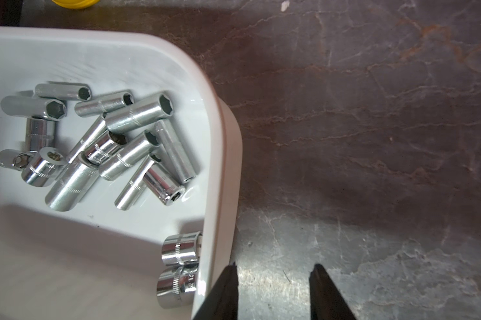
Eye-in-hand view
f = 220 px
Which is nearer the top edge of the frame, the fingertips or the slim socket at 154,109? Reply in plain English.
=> The slim socket at 154,109 is closer to the top edge than the fingertips.
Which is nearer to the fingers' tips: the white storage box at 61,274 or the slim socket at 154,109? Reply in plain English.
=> Should be the slim socket.
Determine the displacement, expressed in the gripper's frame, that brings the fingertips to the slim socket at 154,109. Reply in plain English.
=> Go 8.7 cm left, 4.4 cm up and 9.7 cm forward.
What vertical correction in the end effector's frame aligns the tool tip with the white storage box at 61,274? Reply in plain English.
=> It's 6.7 cm down in the gripper's frame.
